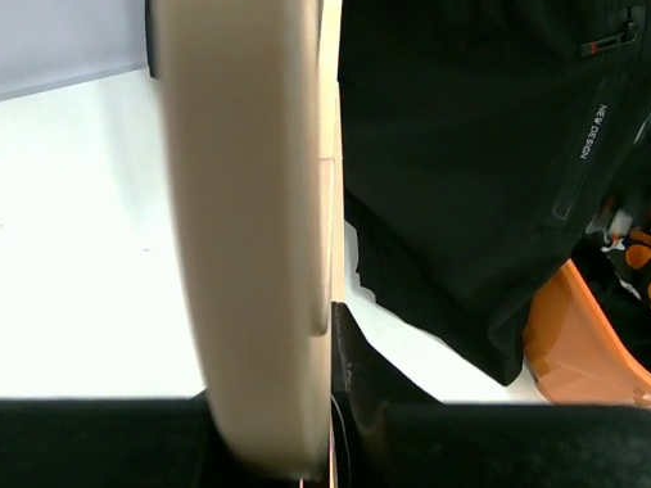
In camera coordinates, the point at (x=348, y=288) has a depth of 55.4 centimetres.
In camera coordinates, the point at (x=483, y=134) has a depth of 32.8 centimetres.
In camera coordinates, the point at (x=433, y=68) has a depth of 32.5 centimetres.
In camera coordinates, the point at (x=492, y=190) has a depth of 35.7 centimetres.
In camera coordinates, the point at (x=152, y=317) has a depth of 51.7 centimetres.
